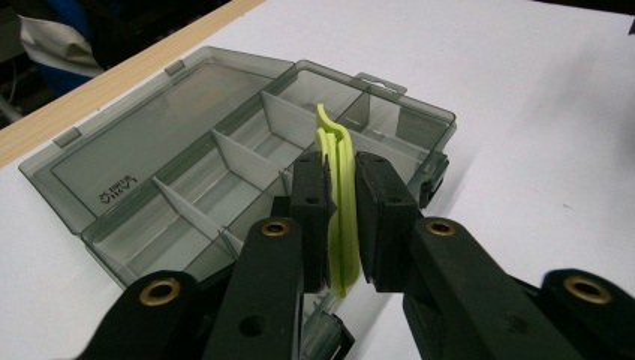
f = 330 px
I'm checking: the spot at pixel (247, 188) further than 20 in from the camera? Nope.
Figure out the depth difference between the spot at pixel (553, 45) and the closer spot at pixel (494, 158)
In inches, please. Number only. 3.3
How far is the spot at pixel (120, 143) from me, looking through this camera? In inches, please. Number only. 10.8
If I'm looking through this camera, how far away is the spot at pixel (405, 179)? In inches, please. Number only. 7.8
